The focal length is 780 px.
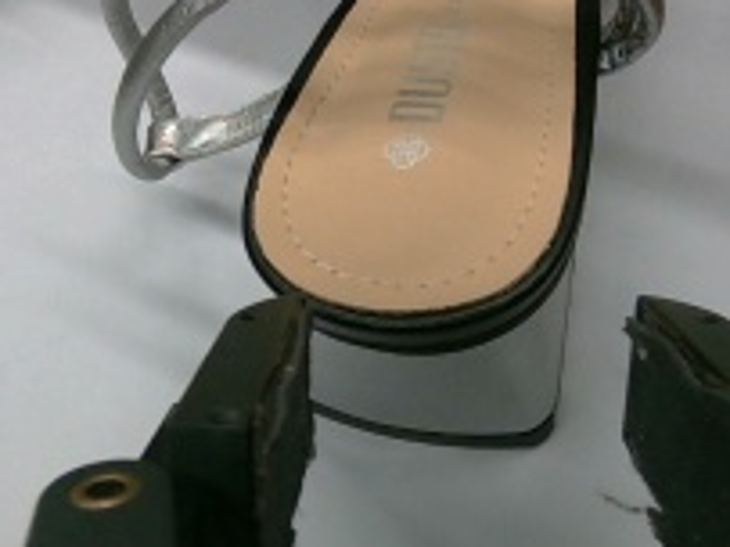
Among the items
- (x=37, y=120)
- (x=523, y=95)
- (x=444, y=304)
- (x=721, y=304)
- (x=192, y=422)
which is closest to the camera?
(x=192, y=422)

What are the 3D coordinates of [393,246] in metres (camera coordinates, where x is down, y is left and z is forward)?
(-0.004, -0.004, 0.118)

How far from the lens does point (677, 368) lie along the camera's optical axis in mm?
82

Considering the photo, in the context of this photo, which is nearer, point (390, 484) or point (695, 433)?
point (695, 433)

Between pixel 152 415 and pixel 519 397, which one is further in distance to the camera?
pixel 152 415

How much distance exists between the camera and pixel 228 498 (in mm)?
69

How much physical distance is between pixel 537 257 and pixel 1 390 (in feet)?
0.387

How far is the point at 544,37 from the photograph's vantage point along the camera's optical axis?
142mm

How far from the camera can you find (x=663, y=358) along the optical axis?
3.38 inches

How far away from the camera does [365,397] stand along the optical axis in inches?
5.66

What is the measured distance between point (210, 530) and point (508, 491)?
8.4 cm

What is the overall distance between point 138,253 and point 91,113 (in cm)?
5.2

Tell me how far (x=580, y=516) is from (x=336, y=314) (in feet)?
0.203

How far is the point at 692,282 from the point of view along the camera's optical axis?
0.533ft

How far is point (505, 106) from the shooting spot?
0.434ft

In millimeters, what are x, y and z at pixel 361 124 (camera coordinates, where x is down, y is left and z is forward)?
(-25, 0, 134)

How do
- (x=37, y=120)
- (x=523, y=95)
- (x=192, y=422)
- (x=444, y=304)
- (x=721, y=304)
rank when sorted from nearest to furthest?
(x=192, y=422), (x=444, y=304), (x=523, y=95), (x=721, y=304), (x=37, y=120)

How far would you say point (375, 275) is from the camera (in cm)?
11.5

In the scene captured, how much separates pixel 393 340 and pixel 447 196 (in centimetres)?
2.5

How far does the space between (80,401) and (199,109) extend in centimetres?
8.4

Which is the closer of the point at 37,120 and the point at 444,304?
the point at 444,304

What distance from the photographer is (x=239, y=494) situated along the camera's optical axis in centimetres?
6.9

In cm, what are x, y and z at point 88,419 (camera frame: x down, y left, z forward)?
(3.0, 5.6, 16.0)
